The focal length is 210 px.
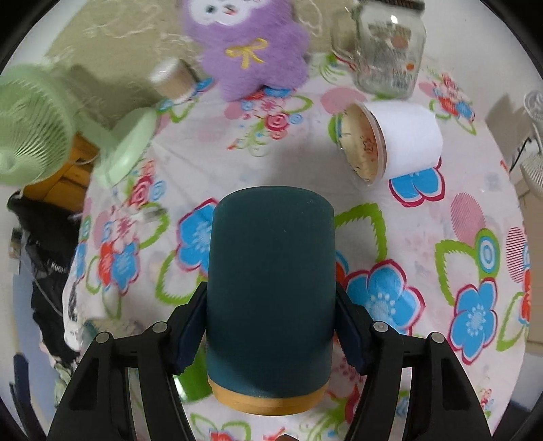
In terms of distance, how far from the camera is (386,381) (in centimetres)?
4.6

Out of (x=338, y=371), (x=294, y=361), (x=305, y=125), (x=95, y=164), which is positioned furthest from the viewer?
(x=95, y=164)

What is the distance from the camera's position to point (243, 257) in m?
0.083

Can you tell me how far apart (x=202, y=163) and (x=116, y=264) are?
186 mm

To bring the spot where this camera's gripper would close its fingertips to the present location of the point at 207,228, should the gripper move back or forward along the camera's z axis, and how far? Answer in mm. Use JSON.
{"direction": "forward", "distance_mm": 74}

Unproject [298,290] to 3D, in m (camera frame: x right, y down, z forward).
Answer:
(0.011, 0.023, 0.079)

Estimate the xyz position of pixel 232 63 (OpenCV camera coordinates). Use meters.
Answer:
(-0.043, -0.193, 0.179)

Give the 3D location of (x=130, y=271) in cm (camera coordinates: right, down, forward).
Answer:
(-17.8, 5.1, 22.1)

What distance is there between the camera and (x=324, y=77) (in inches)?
8.52

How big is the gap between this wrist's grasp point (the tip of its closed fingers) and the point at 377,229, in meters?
0.102

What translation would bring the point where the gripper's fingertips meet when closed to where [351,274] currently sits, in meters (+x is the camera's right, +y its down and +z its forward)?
(0.065, -0.002, 0.028)

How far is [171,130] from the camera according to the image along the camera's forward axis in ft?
0.869

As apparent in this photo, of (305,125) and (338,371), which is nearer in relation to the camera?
(338,371)

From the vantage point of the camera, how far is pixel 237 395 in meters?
0.070

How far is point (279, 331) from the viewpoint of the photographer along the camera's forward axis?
0.245 ft

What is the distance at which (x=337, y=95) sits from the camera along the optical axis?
0.667 ft

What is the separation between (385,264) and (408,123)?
0.112 m

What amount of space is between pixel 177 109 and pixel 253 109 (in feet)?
0.485

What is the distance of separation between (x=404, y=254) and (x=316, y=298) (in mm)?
115

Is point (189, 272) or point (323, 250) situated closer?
point (323, 250)

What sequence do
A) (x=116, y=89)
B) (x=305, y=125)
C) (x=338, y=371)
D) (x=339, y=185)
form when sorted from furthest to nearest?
(x=116, y=89)
(x=305, y=125)
(x=339, y=185)
(x=338, y=371)

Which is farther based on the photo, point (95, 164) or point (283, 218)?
point (95, 164)

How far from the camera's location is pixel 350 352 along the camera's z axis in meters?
0.074

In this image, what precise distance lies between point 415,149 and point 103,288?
40.6 cm

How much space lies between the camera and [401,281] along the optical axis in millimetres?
144

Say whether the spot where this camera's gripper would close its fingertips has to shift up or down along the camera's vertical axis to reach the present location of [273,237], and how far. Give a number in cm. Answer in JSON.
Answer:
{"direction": "up", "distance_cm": 3.4}

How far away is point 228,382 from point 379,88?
0.952 feet
